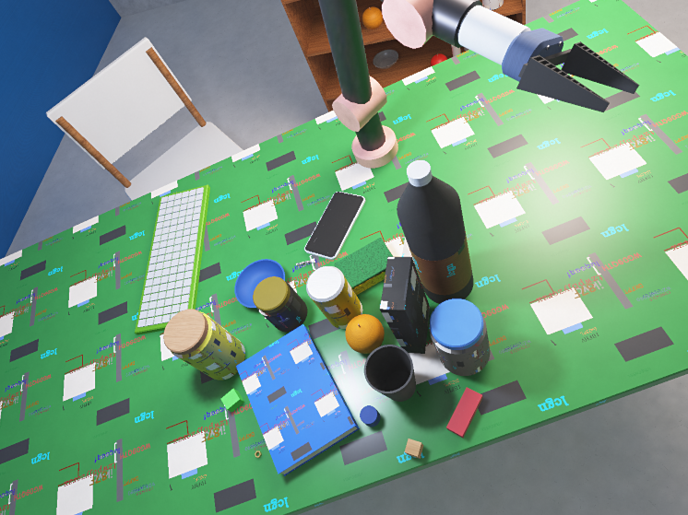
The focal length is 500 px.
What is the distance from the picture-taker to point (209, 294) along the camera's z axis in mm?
1026

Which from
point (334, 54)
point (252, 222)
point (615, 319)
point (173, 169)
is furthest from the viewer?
point (173, 169)

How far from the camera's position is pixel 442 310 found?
2.361ft

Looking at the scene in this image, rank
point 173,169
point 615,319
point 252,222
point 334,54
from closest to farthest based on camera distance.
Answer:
point 615,319 → point 334,54 → point 252,222 → point 173,169

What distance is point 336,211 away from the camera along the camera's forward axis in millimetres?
1028

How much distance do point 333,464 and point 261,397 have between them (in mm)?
166

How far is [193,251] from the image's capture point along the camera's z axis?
3.532 feet

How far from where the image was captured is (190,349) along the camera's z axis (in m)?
0.80

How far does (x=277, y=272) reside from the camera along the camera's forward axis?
991 millimetres

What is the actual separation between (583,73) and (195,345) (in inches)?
26.19

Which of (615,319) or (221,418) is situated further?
(221,418)

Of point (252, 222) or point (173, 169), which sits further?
point (173, 169)

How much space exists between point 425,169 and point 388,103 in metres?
0.58

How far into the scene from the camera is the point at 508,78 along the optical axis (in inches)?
42.66

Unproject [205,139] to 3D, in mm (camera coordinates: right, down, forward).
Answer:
(-544, -462, 1955)

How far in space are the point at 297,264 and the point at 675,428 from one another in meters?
1.21

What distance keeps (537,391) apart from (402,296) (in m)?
0.26

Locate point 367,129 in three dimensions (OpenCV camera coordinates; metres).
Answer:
(0.047, -0.255, 0.995)

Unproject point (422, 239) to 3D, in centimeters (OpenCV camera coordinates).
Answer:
(10.9, -2.4, 68.9)

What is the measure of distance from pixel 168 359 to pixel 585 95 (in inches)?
32.91

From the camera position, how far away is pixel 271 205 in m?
1.10

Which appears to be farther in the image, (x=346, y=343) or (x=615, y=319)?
(x=346, y=343)

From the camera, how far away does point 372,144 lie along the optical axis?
103.0cm
